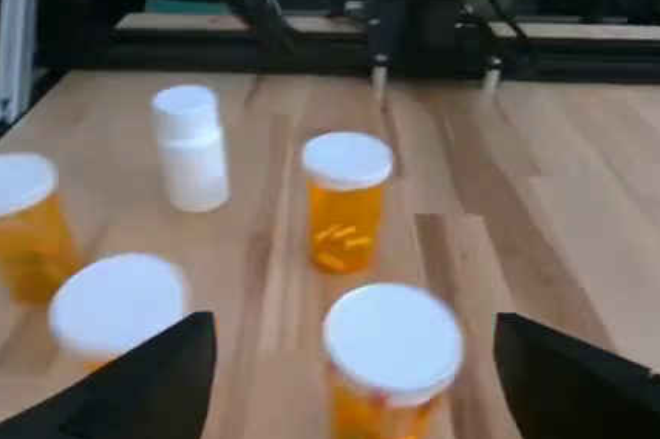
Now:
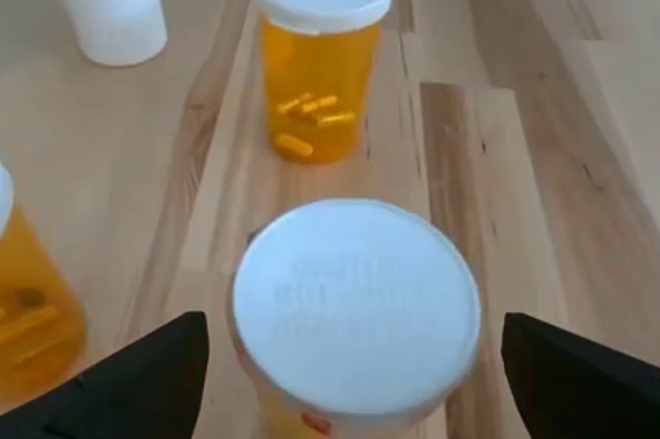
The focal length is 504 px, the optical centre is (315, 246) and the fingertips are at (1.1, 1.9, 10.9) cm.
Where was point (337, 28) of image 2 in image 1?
[359, 186]
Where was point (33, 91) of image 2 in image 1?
[139, 232]
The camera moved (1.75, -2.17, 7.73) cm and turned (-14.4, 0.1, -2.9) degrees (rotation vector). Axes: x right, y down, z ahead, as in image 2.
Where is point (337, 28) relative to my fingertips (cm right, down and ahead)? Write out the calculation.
In image 1: (359, 186)
Lens distortion: small
Corrected for the turn = (359, 186) rotated by (14.4, -0.1, 2.9) degrees = (367, 53)
Parallax in x = 367 − 337 = 30 px
Pixels from centre = 367 − 315 = 52 px
Depth = (focal length × move right − pixels from centre × move ahead) / parallax = (504 × 1.75 − 52 × 7.73) / 30 = (882 − 401.96) / 30 = 480.04 / 30 = 16.0 cm
Right of the camera = (x − centre x) × depth / focal length = (337 − 315) × 16.0 / 504 = 0.7 cm
Down from the camera = (y − centre y) × depth / focal length = (28 − 246) × 16.0 / 504 = -6.9 cm
From the fingertips = (right, down, depth) − fingertips = (0.7, -6.9, 16.0) − (1.1, 1.9, 10.9) = (-0.4, -8.8, 5.1) cm
If I closed now, would that point be between the fingertips? no
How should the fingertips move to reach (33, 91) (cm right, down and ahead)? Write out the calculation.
In image 1: (139, 232)
Lens distortion: small
Corrected for the turn = (139, 232) rotated by (14.4, -0.1, 2.9) degrees = (135, 92)
Parallax in x = 135 − 33 = 102 px
Pixels from centre = 135 − 315 = -180 px
Depth = (focal length × move right − pixels from centre × move ahead) / parallax = (504 × 1.75 − (-180) × 7.73) / 102 = (882 − (-1391.4)) / 102 = 2273.4 / 102 = 22.3 cm
Right of the camera = (x − centre x) × depth / focal length = (33 − 315) × 22.3 / 504 = -12.5 cm
Down from the camera = (y − centre y) × depth / focal length = (91 − 246) × 22.3 / 504 = -6.9 cm
From the fingertips = (right, down, depth) − fingertips = (-12.5, -6.9, 22.3) − (1.1, 1.9, 10.9) = (-13.6, -8.8, 11.4) cm
If I closed now, would that point be between the fingertips? no
